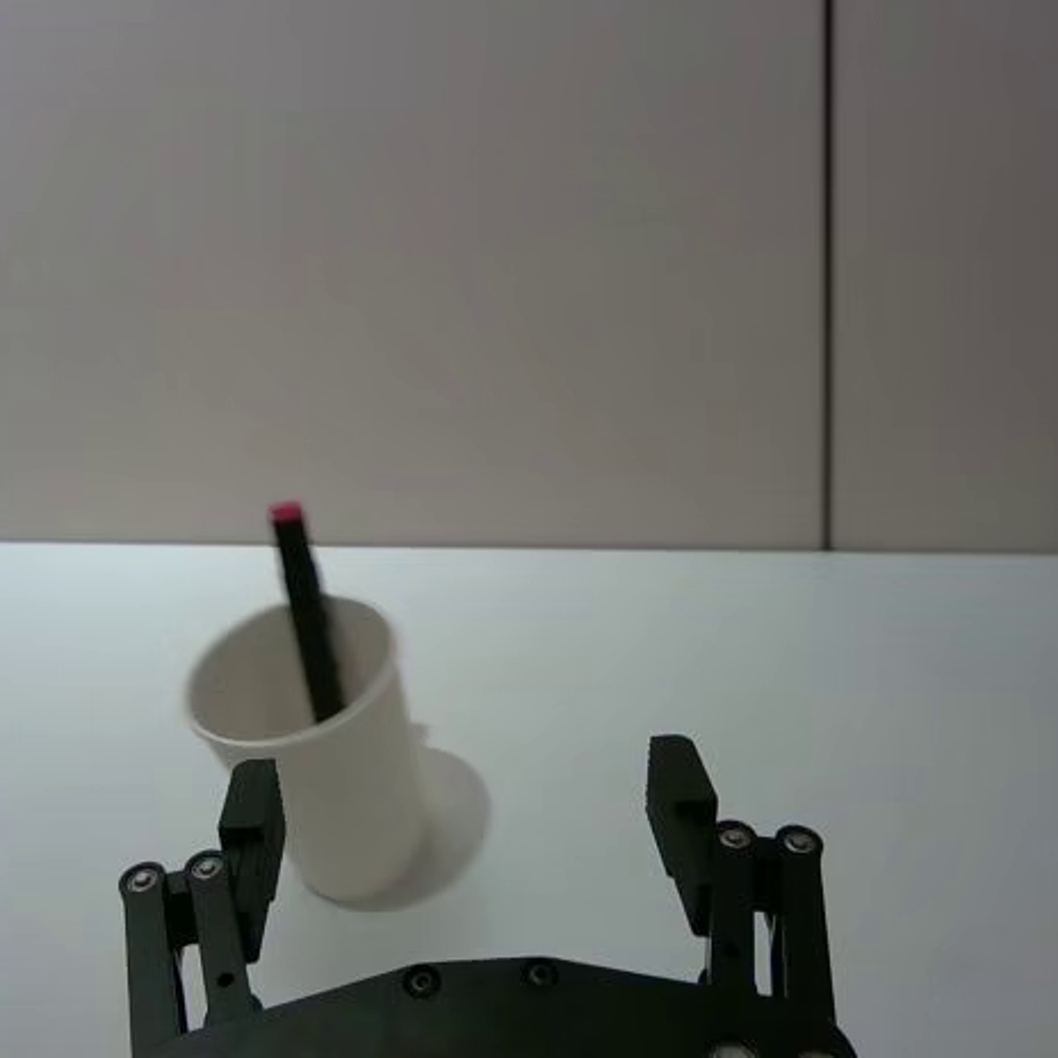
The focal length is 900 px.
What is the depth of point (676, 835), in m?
0.150
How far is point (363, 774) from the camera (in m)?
0.334
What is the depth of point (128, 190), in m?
0.510
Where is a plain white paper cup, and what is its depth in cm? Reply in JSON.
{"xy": [347, 767], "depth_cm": 32.6}
